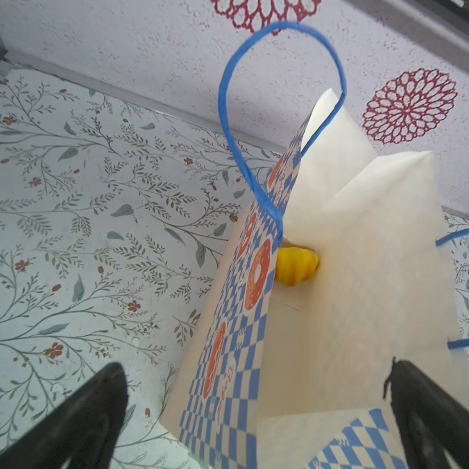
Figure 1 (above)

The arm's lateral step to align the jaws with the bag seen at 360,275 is 117mm to the right.
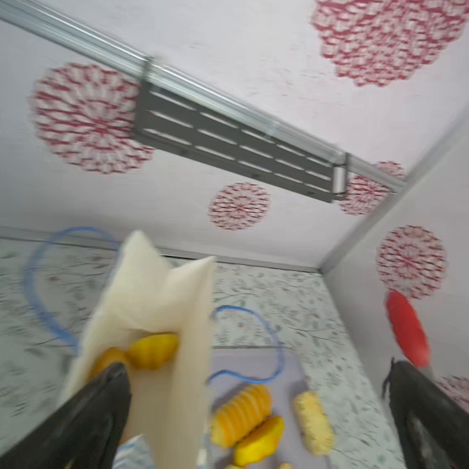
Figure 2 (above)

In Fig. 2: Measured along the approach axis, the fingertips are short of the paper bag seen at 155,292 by 290mm.
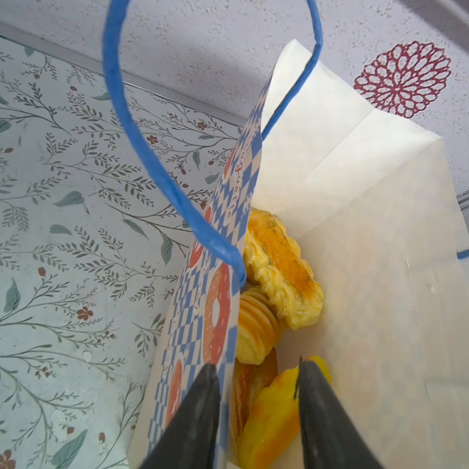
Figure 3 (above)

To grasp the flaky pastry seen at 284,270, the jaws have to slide right.
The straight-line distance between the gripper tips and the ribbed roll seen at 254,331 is 180mm.
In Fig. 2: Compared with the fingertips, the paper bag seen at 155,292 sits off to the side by 167mm to the left.
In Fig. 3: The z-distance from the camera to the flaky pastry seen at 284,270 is 292mm.
